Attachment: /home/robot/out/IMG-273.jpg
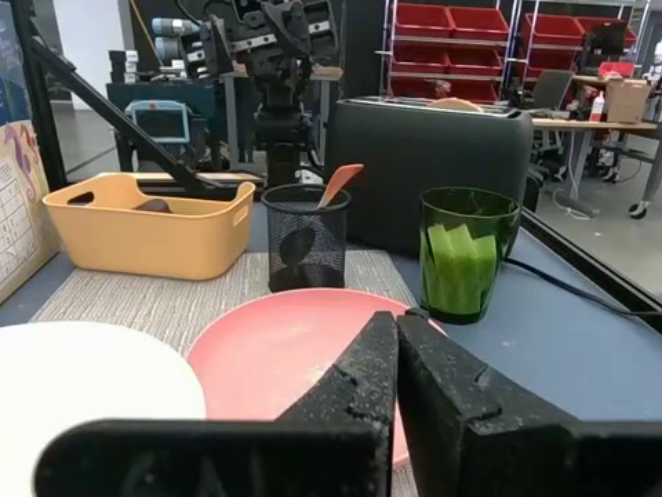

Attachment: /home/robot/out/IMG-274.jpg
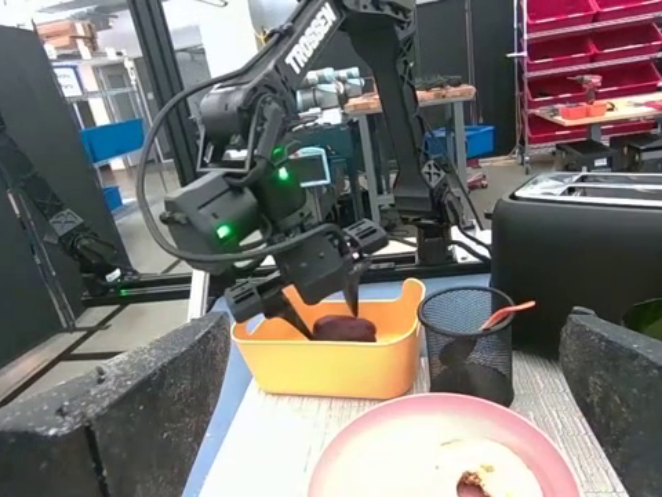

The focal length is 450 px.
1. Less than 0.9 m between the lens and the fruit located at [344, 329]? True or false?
True.
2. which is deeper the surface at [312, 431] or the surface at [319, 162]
The surface at [319, 162].
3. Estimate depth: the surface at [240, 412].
The depth is 0.471 m.
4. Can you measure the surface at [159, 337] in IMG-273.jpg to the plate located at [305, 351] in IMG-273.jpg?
My estimate is 0.157 m.
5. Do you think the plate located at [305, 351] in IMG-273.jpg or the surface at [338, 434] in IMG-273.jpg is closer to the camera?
The surface at [338, 434] in IMG-273.jpg sits closer.
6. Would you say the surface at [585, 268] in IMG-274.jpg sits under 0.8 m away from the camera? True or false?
True.
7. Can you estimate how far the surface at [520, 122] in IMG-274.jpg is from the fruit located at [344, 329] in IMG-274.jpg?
About 3.693 m, straight-line.
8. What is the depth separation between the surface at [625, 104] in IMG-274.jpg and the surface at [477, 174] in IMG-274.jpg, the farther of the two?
By about 0.867 m.
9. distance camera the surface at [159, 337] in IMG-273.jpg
Approximately 0.438 m.
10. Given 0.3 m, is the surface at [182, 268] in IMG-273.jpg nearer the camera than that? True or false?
False.
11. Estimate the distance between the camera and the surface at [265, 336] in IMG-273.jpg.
Around 0.380 m.
